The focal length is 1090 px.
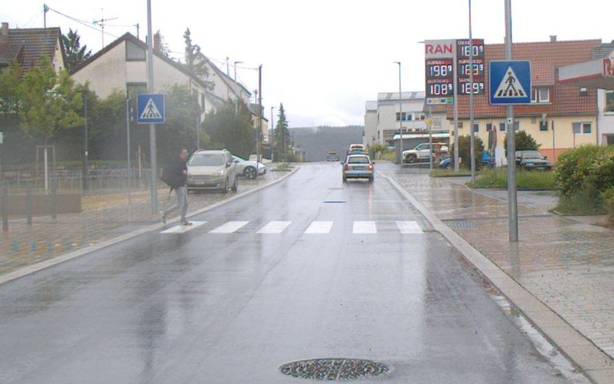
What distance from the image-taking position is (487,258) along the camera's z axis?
15849 mm

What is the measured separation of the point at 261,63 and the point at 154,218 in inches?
260

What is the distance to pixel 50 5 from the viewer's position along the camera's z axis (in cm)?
2896

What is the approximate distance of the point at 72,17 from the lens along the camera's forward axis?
29286 mm

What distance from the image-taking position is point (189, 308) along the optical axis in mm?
29639

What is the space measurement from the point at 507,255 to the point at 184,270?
34.3ft

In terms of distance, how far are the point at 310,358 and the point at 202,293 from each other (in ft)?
70.0

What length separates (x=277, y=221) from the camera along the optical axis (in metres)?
25.9

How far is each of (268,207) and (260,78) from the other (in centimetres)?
338

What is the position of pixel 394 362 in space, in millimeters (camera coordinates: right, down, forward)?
(664, 1238, 8276)

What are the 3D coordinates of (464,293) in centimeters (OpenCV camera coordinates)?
(279, 172, 1925)

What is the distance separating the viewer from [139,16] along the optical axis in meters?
29.4

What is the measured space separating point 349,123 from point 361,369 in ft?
39.2

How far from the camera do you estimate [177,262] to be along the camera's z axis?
24997 mm

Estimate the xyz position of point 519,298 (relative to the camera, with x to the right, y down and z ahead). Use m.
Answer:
(2.33, 1.12, 11.82)

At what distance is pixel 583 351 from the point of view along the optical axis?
8.46 metres

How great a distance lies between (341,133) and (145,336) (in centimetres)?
1235

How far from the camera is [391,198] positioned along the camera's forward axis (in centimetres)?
1954
